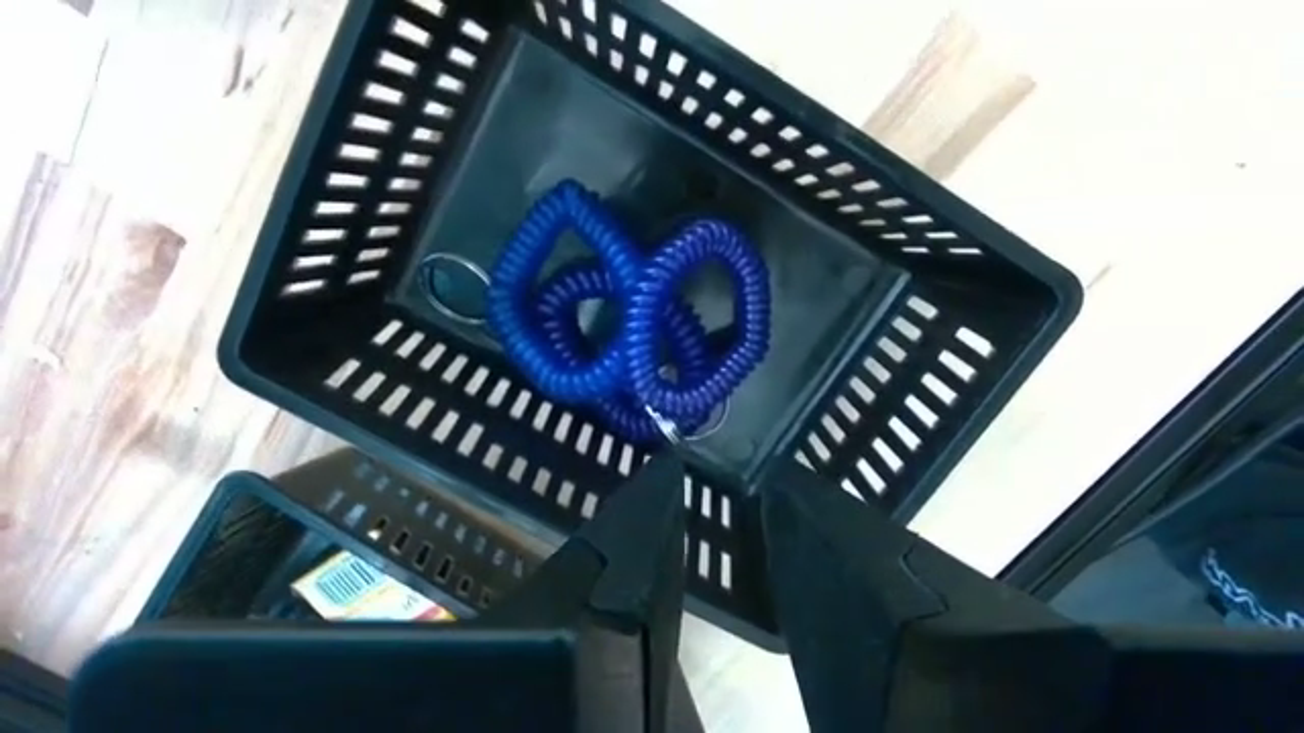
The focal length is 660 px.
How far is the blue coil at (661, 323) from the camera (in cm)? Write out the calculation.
Real size ~ 7.4 cm
Edges: (509, 243), (750, 370)
Size in the image = sqrt((750 - 509)**2 + (370 - 243)**2) = 272 px
Distance from the camera = focal length * real size / size in the image = 660 * 7.4 / 272 = 18.0 cm
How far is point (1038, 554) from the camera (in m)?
0.223
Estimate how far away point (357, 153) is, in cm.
14.5
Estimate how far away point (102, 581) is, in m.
0.231
